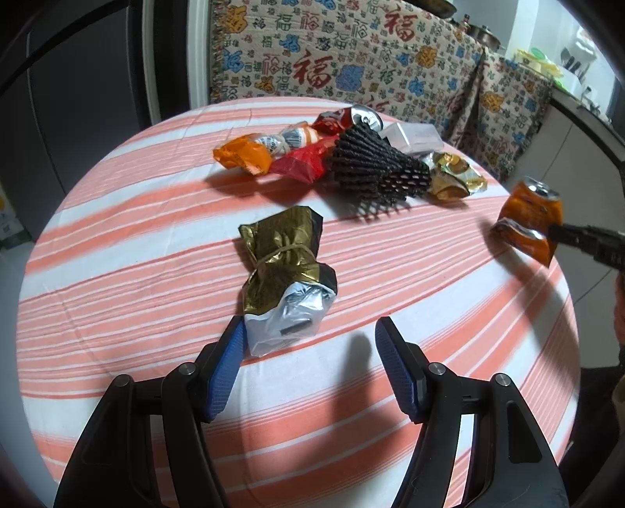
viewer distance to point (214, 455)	0.080 m
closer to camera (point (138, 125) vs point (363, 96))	Point (138, 125)
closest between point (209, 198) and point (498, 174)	Point (209, 198)
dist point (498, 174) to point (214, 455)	1.072 m
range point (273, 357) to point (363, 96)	0.828 m
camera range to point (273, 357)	0.117 m
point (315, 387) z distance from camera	0.110 m
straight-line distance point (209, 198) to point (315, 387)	0.160 m
